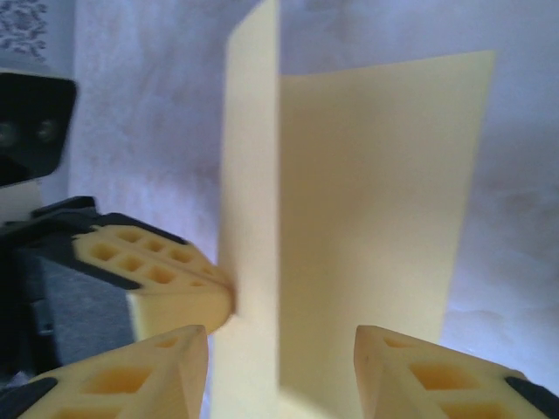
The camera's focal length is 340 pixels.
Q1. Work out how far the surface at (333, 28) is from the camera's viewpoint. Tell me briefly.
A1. It's roughly 16.3 centimetres from the lens.

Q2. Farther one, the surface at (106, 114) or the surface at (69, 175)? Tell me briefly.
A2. The surface at (69, 175), it's more distant.

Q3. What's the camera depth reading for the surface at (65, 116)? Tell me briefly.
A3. It's about 14.2 centimetres away.

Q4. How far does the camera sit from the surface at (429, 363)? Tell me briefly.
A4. Estimated at 7.1 centimetres.

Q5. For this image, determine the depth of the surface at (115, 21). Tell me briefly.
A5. Roughly 41.1 centimetres.

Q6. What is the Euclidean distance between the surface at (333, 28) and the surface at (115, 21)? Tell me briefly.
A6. My estimate is 36.3 centimetres.

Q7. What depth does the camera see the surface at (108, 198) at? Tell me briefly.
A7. Roughly 42.8 centimetres from the viewpoint.

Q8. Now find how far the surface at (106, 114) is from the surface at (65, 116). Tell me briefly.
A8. 33.2 centimetres

